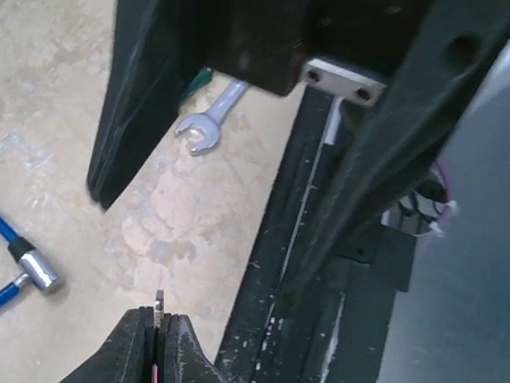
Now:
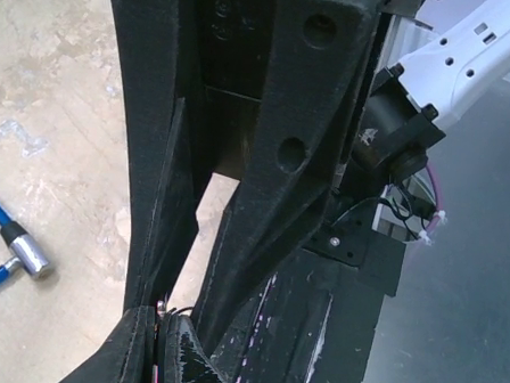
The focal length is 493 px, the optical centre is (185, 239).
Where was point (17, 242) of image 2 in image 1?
[25, 257]
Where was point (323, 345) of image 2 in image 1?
[337, 345]
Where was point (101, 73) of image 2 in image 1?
[100, 79]
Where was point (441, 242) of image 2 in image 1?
[453, 233]
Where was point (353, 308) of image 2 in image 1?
[365, 306]
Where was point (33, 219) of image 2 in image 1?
[40, 233]
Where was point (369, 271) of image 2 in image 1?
[380, 267]
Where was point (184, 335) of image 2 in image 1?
on the gripper
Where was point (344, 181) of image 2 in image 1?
hidden
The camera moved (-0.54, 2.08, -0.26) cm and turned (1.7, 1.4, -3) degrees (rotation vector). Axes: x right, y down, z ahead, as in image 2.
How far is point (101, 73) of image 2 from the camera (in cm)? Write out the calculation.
Match in image 1: (100, 79)
Lens distortion: small
With the camera's turn undone = (100, 79) rotated by (-1.7, -1.4, 3) degrees = (96, 90)
Parallax in y = 90 - 73 = 17 px
Pixels from centre = 90 - 239 = -149 px
Depth = (focal length * move down - pixels from centre * move ahead) / parallax = (493 * 2.08 - (-149) * (-0.26)) / 17 = (1025.44 - 38.74) / 17 = 986.7 / 17 = 58.0 cm
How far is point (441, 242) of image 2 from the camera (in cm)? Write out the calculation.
Match in image 1: (453, 233)
Lens distortion: small
With the camera's turn undone = (453, 233) rotated by (-1.7, -1.4, 3) degrees = (437, 261)
Parallax in y = 261 - 242 = 19 px
Pixels from centre = 261 - 239 = 22 px
Depth = (focal length * move down - pixels from centre * move ahead) / parallax = (493 * 2.08 - 22 * (-0.26)) / 19 = (1025.44 - (-5.72)) / 19 = 1031.16 / 19 = 54.3 cm
